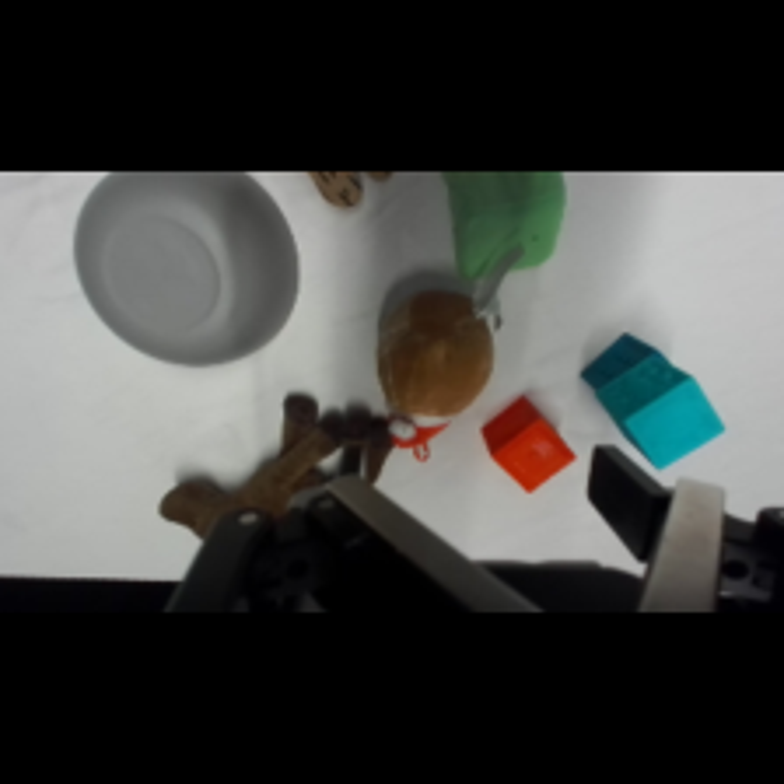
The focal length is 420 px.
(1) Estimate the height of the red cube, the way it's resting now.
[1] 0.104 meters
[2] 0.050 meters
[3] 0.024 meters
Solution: 2
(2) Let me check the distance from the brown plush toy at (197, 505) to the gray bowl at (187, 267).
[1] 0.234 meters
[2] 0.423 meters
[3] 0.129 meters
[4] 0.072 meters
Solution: 1
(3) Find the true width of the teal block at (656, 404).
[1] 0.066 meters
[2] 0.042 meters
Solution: 1
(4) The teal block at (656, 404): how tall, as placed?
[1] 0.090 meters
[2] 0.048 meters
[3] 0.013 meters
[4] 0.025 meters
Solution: 1
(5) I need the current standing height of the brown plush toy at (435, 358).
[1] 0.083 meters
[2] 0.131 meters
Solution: 1
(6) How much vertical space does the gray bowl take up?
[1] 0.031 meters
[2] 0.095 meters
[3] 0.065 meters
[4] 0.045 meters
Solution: 3
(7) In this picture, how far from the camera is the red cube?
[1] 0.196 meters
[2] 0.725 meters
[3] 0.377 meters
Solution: 3
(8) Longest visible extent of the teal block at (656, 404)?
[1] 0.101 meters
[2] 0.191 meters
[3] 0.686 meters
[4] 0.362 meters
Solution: 1
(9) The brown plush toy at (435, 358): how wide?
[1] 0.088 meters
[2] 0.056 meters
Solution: 1
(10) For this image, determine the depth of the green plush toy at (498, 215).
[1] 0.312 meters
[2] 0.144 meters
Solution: 1
